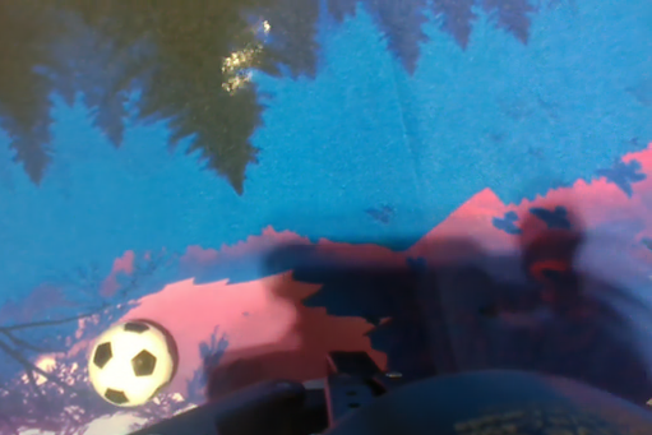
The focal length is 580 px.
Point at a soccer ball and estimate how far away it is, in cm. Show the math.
Pixel: (134, 357)
Edge pixels: (103, 333), (159, 390)
Apparent size = √((159 - 103)² + (390 - 333)²) = 80 px
Actual size ≈ 3.4 cm
Depth = focal length × actual size / apparent size = 580 × 3.4 / 80 = 24.6 cm
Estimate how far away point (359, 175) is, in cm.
25.4
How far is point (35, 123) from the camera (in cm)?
25.6
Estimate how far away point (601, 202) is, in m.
0.253
